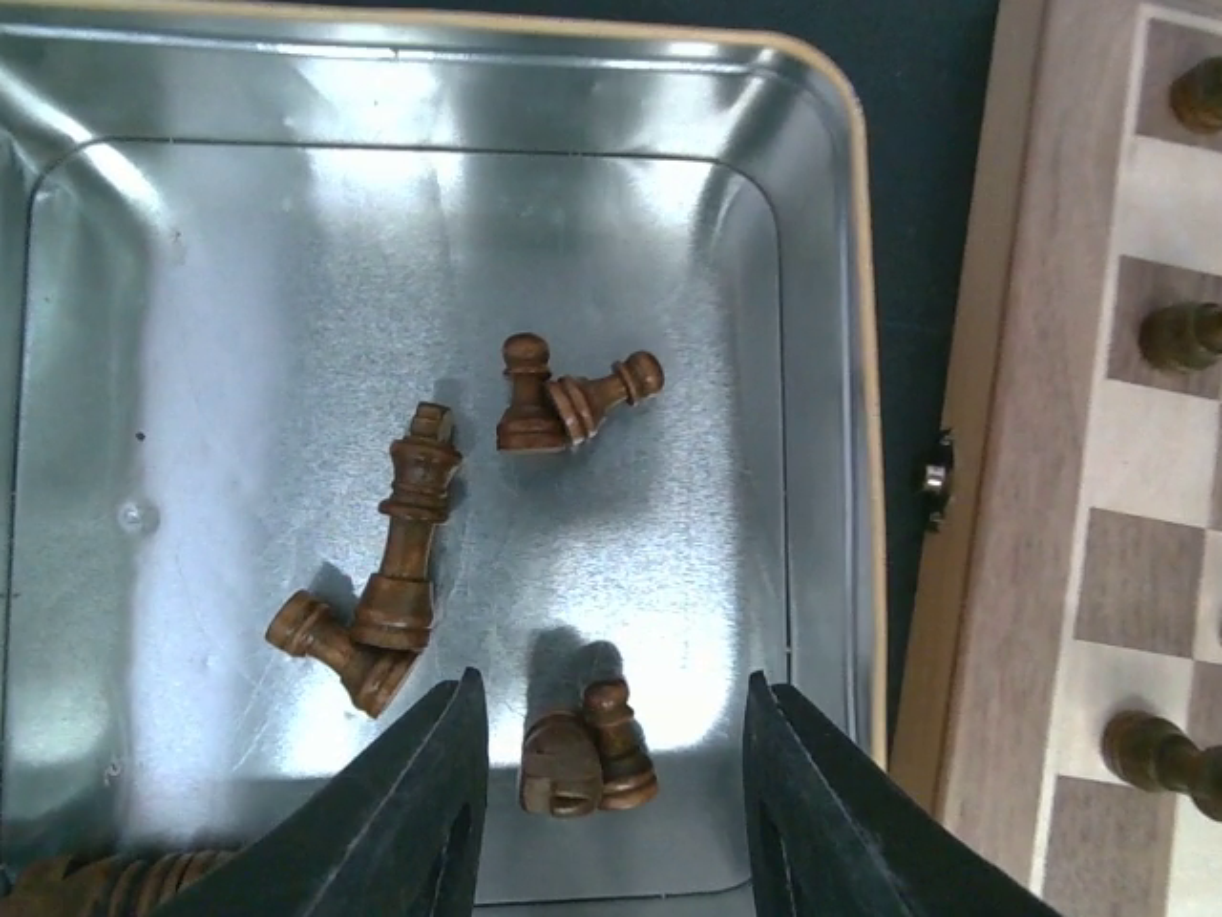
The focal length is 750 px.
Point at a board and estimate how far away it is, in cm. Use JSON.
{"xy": [1072, 593], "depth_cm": 17.1}
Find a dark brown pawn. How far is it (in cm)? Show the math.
Pixel: (631, 782)
Opposite edges: (608, 680), (631, 806)
Size in pixels = sqrt((631 - 608)**2 + (806 - 680)**2) = 128 px
Real size ~ 2.7 cm
Distance = focal length * real size / size in pixels = 750 * 2.7 / 128 = 15.8 cm
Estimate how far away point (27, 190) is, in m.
0.174
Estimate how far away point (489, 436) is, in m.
0.183
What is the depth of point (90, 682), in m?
0.169
